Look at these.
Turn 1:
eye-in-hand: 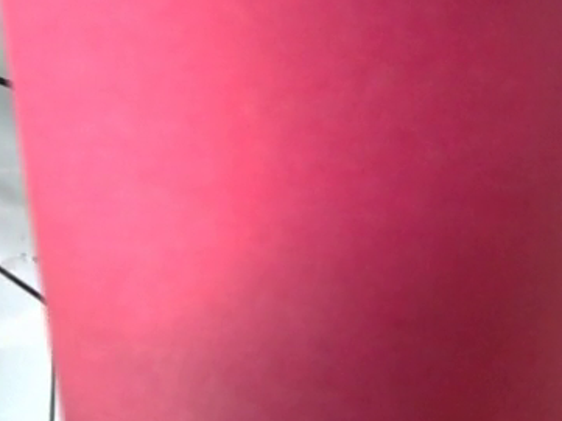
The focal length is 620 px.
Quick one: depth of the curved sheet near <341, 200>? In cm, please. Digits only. 4.7
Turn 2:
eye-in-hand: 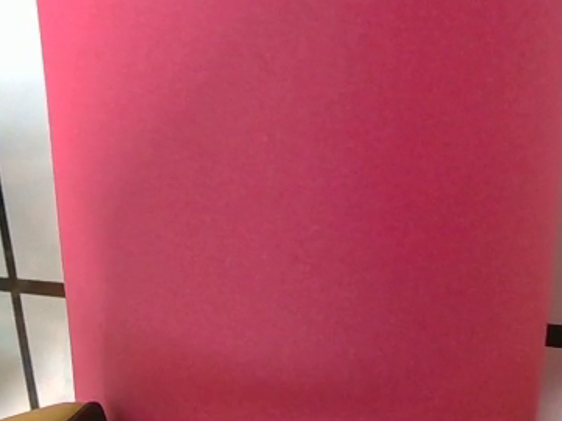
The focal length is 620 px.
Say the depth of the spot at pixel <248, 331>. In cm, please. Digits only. 7.9
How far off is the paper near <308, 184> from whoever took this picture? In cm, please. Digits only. 7.3
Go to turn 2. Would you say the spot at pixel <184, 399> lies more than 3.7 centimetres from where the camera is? Yes
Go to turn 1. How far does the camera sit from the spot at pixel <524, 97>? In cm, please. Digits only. 4.6
